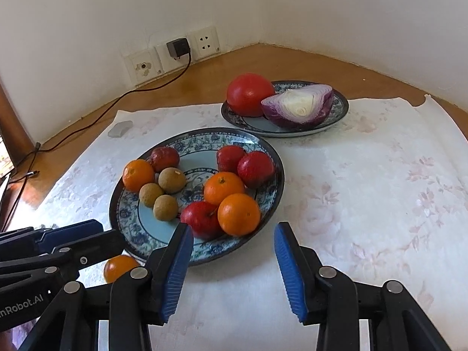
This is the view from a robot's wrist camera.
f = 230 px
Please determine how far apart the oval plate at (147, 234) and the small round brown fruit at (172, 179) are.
About 0.057m.

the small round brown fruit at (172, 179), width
About 0.026m.

